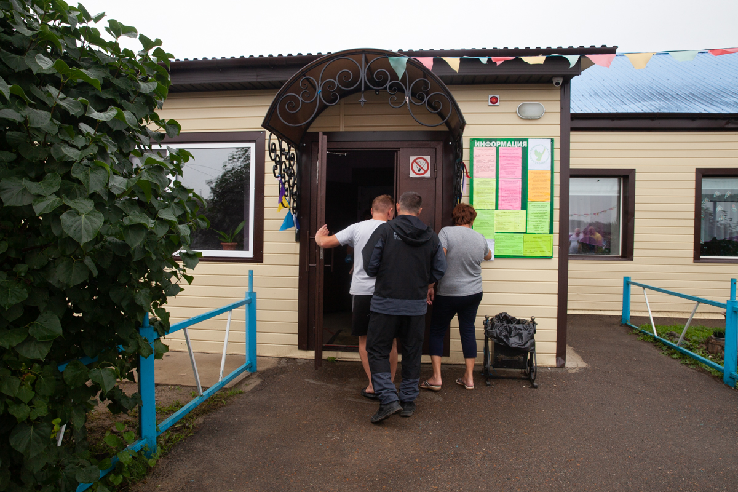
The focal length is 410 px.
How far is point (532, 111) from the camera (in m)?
4.422
